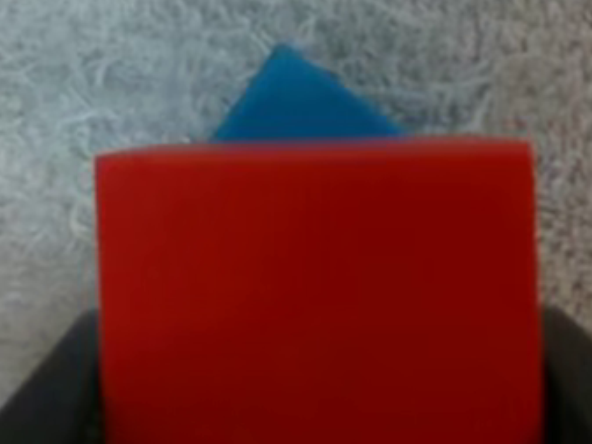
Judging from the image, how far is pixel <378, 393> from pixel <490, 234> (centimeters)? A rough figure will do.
2 centimetres
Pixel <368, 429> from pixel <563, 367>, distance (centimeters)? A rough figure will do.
2 centimetres
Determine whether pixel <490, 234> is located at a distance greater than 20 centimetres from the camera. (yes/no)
no
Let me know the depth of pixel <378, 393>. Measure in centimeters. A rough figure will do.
10 centimetres
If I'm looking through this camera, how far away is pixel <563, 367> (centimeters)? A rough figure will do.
11 centimetres
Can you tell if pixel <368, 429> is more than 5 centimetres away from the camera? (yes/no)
yes
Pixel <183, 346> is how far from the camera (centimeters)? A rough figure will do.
11 centimetres
